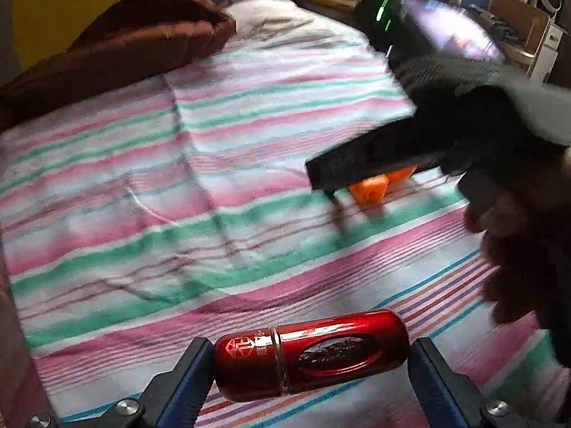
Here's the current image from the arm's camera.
[INFO] the red capsule aperture needed: 23 mm
[INFO] more remote of the red capsule and the bedsheet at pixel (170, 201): the bedsheet
[INFO] d(the bedsheet, the red capsule at pixel (312, 361)): 168 mm
